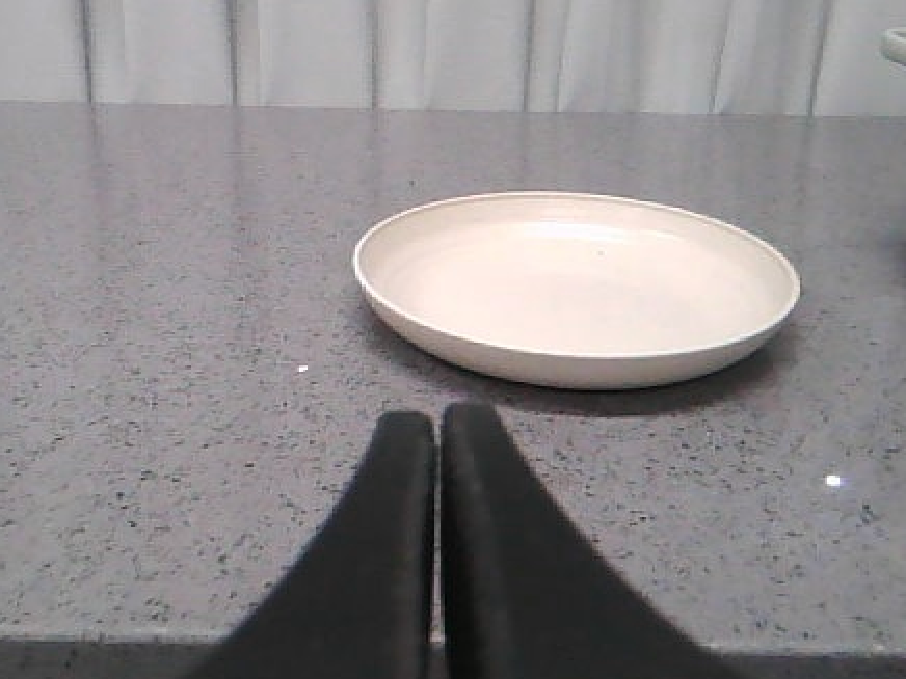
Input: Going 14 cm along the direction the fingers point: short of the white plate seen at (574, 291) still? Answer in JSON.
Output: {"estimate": true}
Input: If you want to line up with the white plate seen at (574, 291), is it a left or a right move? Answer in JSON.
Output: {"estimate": "right"}
